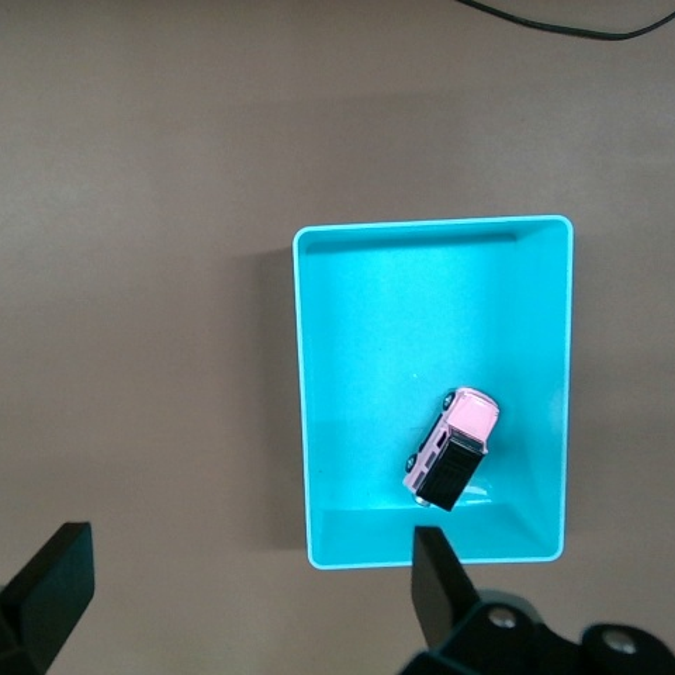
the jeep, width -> 5.7 cm
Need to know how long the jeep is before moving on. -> 12.7 cm
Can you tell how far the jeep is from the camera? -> 52.9 cm
